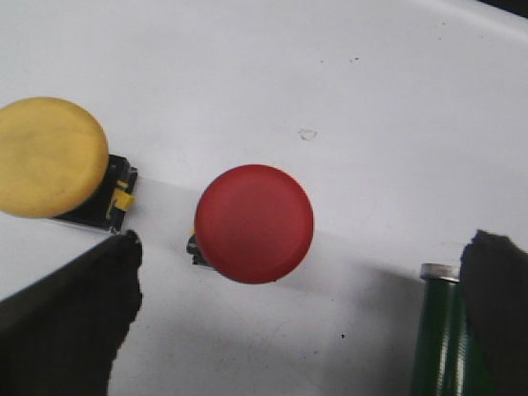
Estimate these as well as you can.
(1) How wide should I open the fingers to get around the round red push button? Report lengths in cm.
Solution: Roughly 4 cm.
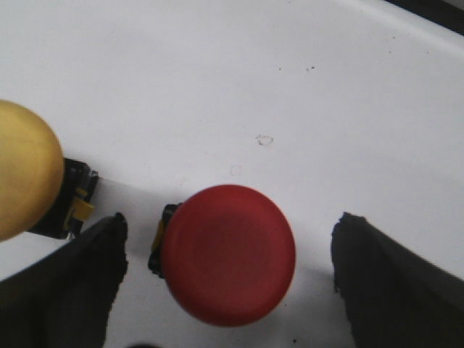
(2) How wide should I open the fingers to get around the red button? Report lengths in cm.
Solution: Roughly 4 cm.
